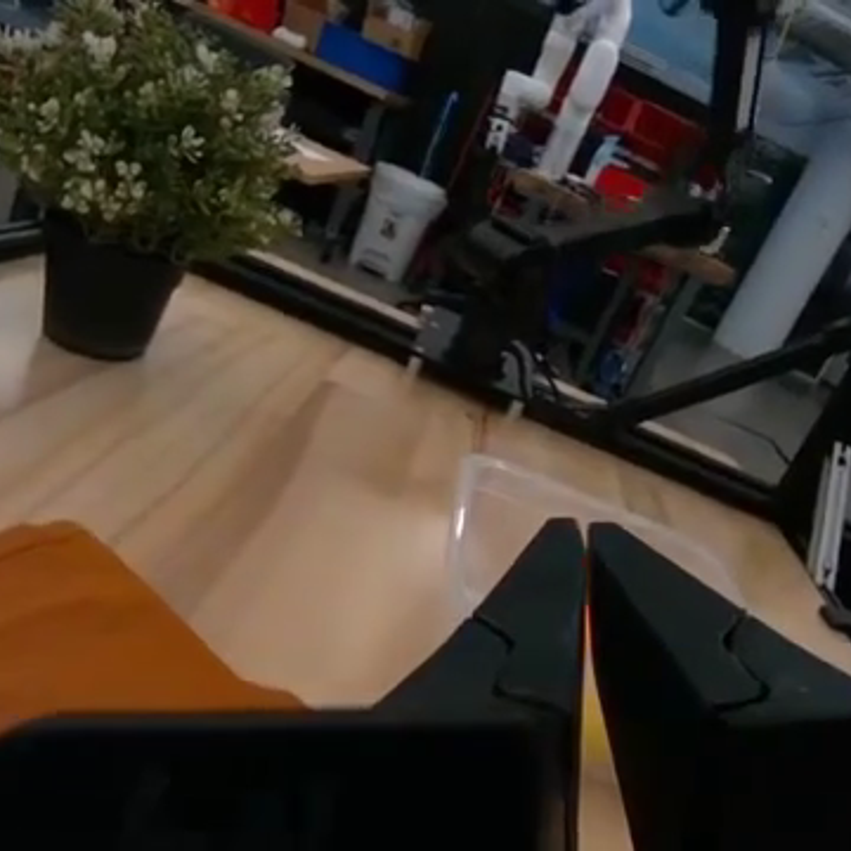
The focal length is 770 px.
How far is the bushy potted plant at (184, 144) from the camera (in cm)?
44.1
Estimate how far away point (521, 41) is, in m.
4.291
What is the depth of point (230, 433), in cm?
48.8
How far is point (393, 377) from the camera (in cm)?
71.1
